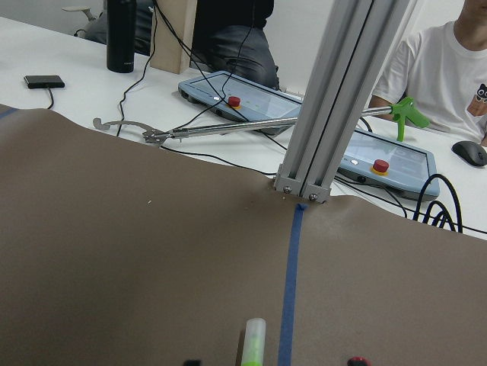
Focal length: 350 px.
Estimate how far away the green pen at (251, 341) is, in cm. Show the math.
Actual size ≈ 1.5 cm
Edges: (244, 341), (264, 343)
Size in pixels = √((264 - 244)² + (343 - 341)²) = 20 px
Depth = focal length × actual size / size in pixels = 350 × 1.5 / 20 = 26.2 cm
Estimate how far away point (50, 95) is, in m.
0.77
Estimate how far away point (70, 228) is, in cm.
33.0
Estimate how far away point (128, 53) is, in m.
0.94
